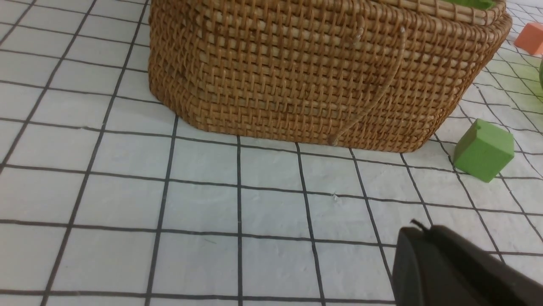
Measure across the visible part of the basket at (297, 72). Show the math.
Actual size: about 24.8 cm
Opposite edges: (148, 76), (475, 76)
Apparent size = 475 - 148 = 327 px
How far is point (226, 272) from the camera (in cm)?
22.0
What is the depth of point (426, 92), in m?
0.29
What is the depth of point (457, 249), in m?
0.10
